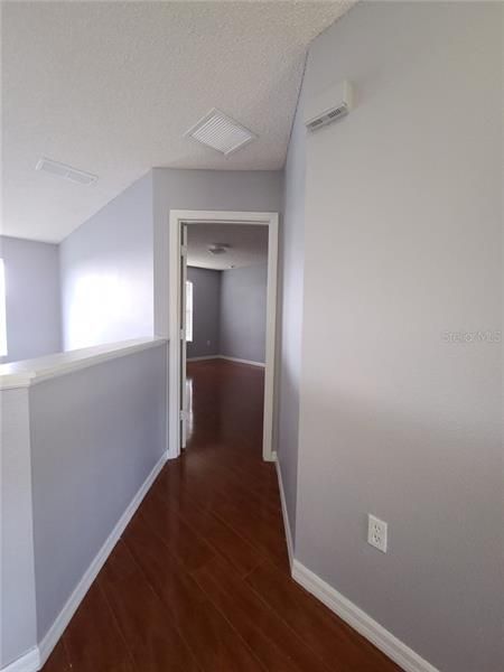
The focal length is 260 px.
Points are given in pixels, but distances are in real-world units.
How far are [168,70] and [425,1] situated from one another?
43.4 inches

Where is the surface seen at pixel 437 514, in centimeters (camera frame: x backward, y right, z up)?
(-86, 61, -58)

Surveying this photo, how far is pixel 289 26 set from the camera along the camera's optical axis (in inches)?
43.1

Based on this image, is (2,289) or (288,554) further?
(2,289)

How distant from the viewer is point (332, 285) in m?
1.10

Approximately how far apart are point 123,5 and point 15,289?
13.6 feet

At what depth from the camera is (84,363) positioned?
1111 millimetres

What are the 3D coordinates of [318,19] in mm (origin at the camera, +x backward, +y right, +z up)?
(-1071, 271, 1288)

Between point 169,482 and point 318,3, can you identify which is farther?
point 169,482

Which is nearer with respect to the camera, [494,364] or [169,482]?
[494,364]

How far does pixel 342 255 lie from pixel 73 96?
1750 millimetres

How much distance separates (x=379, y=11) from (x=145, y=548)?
2552mm

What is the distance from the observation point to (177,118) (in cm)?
161

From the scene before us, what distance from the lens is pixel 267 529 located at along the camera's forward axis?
61.3 inches

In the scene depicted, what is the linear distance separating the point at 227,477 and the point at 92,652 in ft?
3.84

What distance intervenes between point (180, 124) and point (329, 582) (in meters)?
2.59

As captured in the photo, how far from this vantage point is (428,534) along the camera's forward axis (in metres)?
0.88

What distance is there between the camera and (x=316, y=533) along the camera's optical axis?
46.9 inches

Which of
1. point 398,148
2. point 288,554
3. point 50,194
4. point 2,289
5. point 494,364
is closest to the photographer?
point 494,364

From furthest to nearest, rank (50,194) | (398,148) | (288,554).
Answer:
(50,194)
(288,554)
(398,148)

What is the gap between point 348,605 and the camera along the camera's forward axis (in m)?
1.07

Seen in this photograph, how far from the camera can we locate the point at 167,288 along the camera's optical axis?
2.19 meters

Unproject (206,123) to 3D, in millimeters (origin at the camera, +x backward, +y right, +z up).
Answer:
(-1651, -285, 1332)
